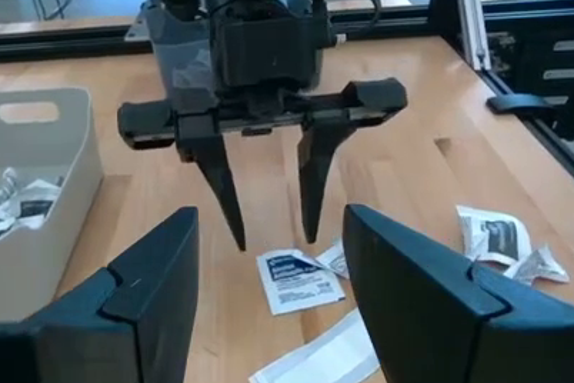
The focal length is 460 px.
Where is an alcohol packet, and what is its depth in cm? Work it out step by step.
Position in the image: (300, 279)
Edges: (263, 286), (331, 269)
Span in the image = √((331 − 263)² + (286 − 269)²) = 70 px
True span ≈ 4.8 cm
Distance from the camera = focal length × true span ÷ span in the image = 460 × 4.8 ÷ 70 = 31.5 cm
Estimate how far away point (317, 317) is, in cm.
28.6
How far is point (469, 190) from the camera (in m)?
0.371
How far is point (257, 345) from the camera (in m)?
0.275
